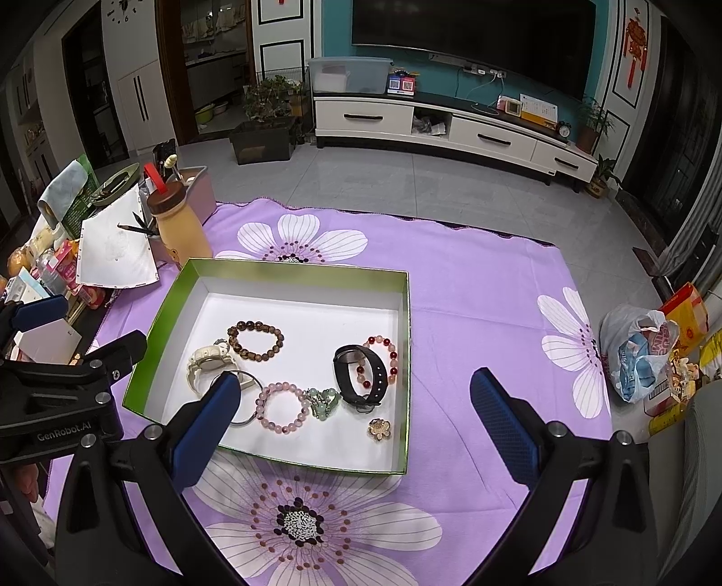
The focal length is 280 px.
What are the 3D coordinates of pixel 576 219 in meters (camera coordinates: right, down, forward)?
(1.427, -0.476, 1.341)

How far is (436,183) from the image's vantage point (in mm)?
1423

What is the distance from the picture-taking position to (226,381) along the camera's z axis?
9.3 cm

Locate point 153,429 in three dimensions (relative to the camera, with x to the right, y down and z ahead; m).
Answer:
(-0.061, 0.041, 0.059)

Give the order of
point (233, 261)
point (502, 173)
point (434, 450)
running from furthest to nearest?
point (502, 173), point (233, 261), point (434, 450)

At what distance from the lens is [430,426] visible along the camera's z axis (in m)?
0.263

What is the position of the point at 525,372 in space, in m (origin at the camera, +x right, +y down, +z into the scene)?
(0.215, 0.101, 0.298)

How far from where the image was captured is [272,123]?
4.809 feet

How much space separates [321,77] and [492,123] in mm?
1068

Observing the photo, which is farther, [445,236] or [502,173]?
[502,173]

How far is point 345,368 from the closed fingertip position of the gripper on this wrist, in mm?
178

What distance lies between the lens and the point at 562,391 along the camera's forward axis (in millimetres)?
276

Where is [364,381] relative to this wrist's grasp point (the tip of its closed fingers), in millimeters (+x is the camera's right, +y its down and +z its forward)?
(7, 59, 161)

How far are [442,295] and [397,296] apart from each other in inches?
3.30

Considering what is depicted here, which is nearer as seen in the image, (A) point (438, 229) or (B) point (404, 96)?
(A) point (438, 229)

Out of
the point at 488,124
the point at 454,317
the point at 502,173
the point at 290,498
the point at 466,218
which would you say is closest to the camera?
the point at 290,498

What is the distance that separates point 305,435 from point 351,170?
1475 millimetres

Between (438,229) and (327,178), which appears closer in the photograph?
(438,229)

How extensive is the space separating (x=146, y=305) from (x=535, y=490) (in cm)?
48.1

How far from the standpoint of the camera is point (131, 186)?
395 millimetres

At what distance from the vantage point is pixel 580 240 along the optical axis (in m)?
1.208

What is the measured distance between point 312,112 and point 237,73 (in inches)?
89.42

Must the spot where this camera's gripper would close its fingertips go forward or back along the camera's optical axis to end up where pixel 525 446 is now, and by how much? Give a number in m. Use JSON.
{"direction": "back", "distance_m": 0.070}

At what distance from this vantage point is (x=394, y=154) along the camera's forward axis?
1.613 metres

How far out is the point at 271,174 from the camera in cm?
145.2

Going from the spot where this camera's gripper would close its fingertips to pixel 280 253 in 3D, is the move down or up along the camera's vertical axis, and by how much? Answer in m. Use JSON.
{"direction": "up", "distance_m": 0.098}

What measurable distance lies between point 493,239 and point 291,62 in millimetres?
1880
